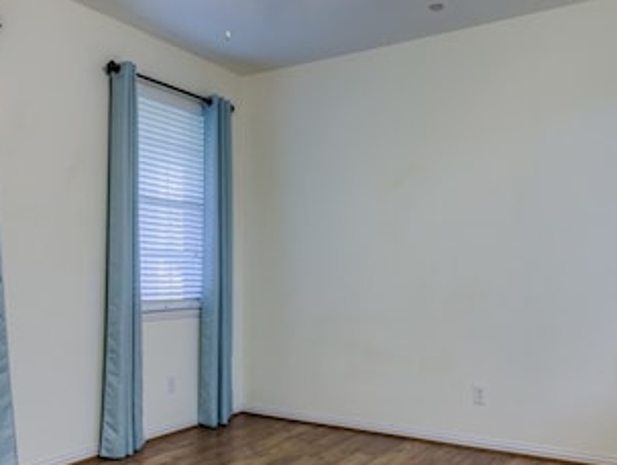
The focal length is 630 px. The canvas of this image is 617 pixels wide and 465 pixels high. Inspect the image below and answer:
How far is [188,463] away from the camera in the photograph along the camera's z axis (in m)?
3.61

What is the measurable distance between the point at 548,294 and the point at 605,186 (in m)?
0.70

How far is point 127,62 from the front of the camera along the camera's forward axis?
3.96 m

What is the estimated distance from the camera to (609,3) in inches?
148

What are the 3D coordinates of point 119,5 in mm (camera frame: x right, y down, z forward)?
(-1127, -1331, 3753)

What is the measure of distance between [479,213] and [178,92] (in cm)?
219

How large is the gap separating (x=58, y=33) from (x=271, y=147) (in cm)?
184

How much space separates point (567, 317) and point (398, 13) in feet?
6.81

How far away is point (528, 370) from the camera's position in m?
3.86

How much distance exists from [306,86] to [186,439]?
2716 mm

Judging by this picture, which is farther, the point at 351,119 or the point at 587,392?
the point at 351,119

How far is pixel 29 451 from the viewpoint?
3268mm

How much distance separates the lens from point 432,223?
13.9 ft

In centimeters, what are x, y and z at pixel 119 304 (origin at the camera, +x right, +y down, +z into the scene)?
(-115, 44, 371)

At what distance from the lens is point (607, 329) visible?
366cm

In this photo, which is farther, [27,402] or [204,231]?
[204,231]

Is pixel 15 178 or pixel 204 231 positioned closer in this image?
pixel 15 178

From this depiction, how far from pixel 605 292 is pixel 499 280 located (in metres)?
0.60

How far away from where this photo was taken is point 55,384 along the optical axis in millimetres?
3446

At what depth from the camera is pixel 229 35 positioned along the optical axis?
4248 millimetres

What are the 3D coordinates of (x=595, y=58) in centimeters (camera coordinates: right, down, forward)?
(165, -99, 379)
